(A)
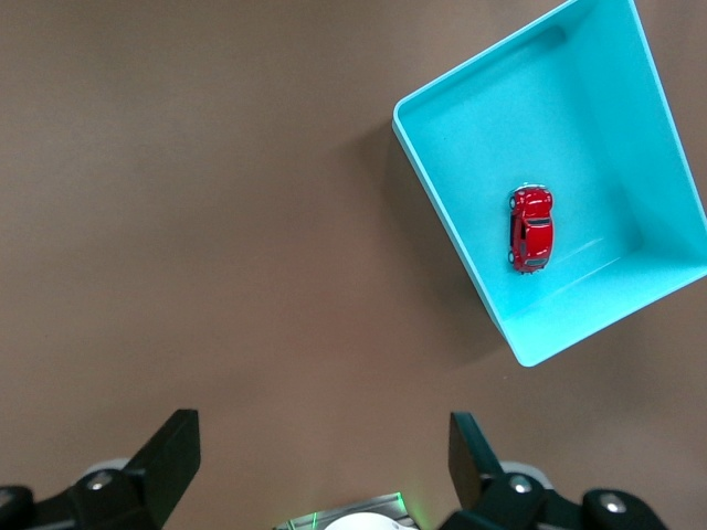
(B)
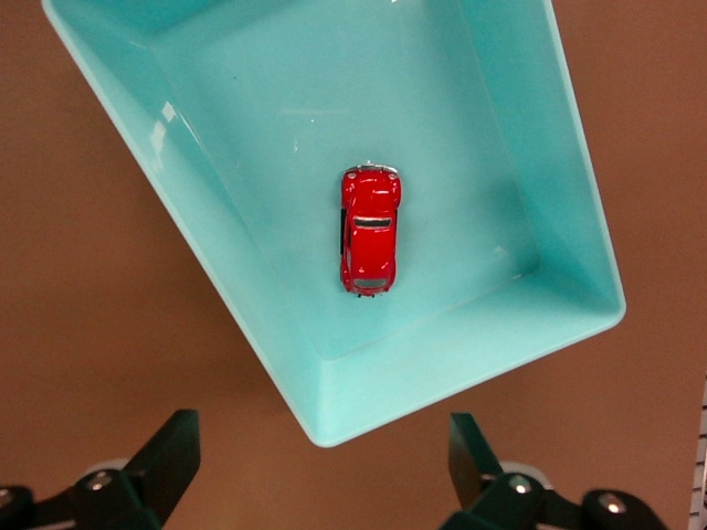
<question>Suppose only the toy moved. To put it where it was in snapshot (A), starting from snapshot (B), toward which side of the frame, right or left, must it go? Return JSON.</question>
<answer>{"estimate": "right"}</answer>
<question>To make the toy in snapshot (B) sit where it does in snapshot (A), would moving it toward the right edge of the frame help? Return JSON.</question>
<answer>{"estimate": "yes"}</answer>
